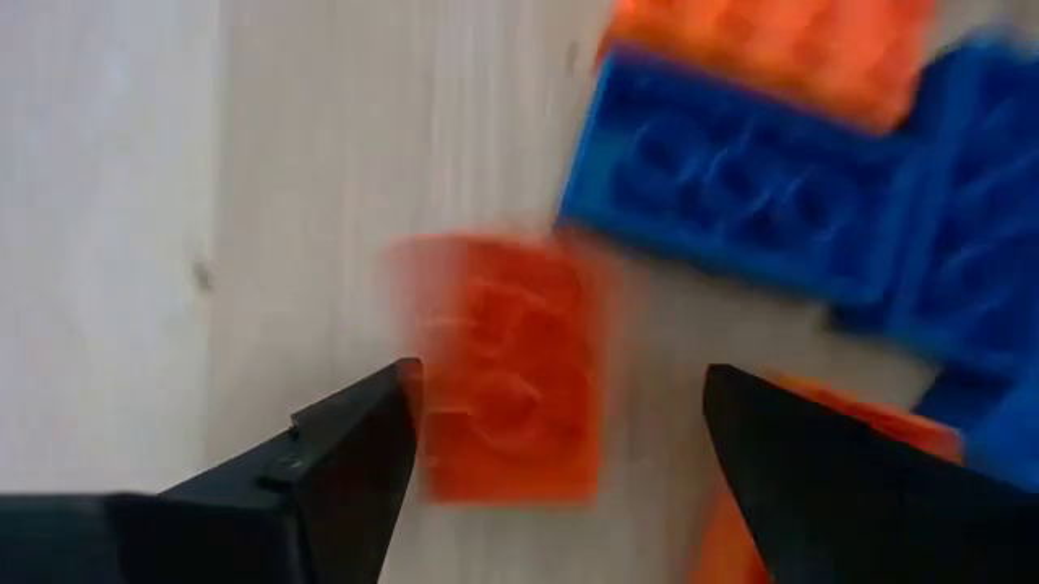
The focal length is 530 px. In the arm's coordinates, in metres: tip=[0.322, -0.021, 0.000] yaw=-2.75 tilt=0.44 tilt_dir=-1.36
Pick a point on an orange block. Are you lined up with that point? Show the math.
Orange block: at (507, 372)
Going straight down, the gripper lands at: (572, 388)
Error right in the picture ≈ -0.014 m
Error up in the picture ≈ 0.003 m
Picture right, in the arm's axes = (cos(yaw), sin(yaw)) = (cos(-2.75), sin(-2.75)) = (-0.924, -0.382)
Picture up, in the arm's axes = (-sin(yaw), cos(yaw)) = (0.382, -0.924)
Move = error right × picture right + error up × picture up = -0.014 × (-0.924, -0.382) + 0.003 × (0.382, -0.924) = (0.014, 0.003) m
Goal = tip + move = (0.322, -0.021) + (0.014, 0.003) = (0.336, -0.018) m
Distance to move = √(0.014² + 0.003²) = 0.014 m
Lined up (within 0.02 m)? 0.014 < 0.02, so yes
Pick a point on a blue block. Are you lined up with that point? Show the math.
Blue block: at (739, 193)
Going straight down, the gripper lands at: (572, 388)
Error right in the picture ≈ 0.032 m
Error up in the picture ≈ 0.038 m
Picture right, in the arm's axes = (cos(yaw), sin(yaw)) = (cos(-2.75), sin(-2.75)) = (-0.924, -0.382)
Picture up, in the arm's axes = (-sin(yaw), cos(yaw)) = (0.382, -0.924)
Move = error right × picture right + error up × picture up = 0.032 × (-0.924, -0.382) + 0.038 × (0.382, -0.924) = (-0.015, -0.047) m
Goal = tip + move = (0.322, -0.021) + (-0.015, -0.047) = (0.307, -0.068) m
Distance to move = √((-0.015)² + (-0.047)²) = 0.049 m
Lined up (within 0.02 m)? 0.049 ≥ 0.02, so no
